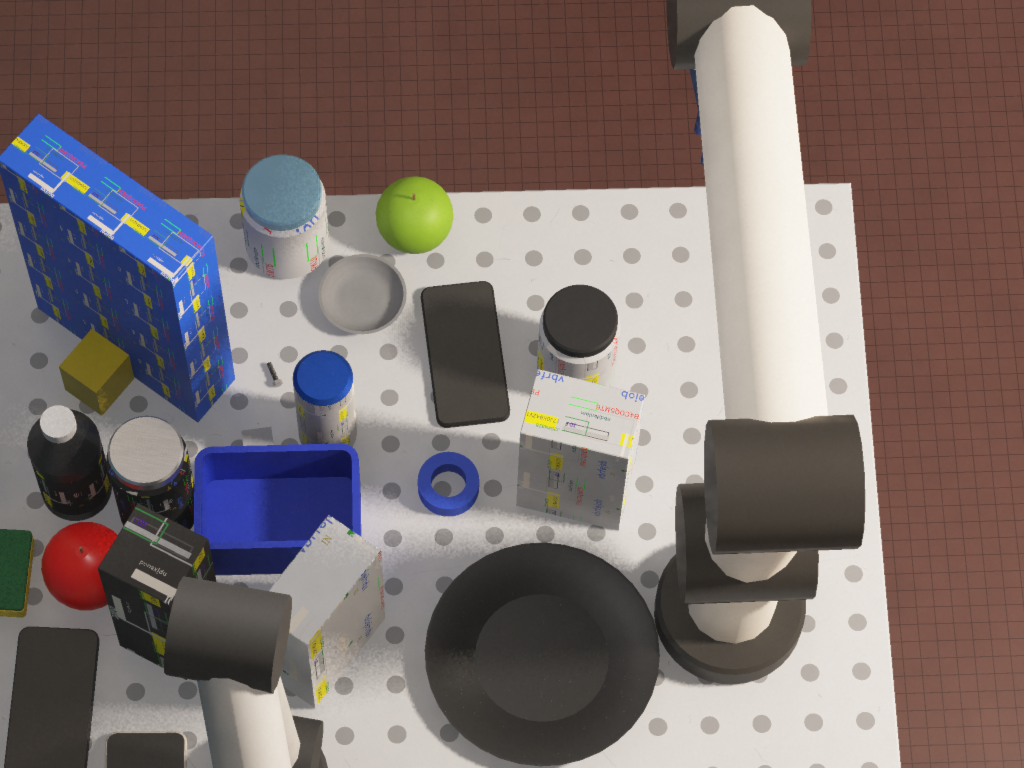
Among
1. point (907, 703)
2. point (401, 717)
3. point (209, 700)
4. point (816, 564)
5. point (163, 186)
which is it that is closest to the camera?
point (209, 700)

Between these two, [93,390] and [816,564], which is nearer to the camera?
[816,564]

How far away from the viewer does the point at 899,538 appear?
364.9 centimetres

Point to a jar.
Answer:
(151, 470)

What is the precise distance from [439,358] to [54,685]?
1.511 feet

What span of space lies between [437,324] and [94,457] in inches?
14.15

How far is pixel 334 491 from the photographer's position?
2.94 meters

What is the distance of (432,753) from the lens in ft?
9.35

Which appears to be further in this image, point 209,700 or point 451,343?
point 451,343

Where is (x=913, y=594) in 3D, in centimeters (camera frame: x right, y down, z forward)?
(44.6, 23.4, 362.3)

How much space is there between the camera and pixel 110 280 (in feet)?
9.18

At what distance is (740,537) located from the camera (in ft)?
7.93

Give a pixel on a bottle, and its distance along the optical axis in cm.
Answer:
(69, 463), 282.3 cm

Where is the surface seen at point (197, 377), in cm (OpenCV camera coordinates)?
(-27.9, -0.6, 289.1)

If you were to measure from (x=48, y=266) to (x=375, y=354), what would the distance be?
0.32m

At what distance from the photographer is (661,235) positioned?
3.05m

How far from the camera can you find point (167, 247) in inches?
106.45

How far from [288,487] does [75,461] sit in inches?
8.45

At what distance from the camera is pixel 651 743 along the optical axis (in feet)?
9.38
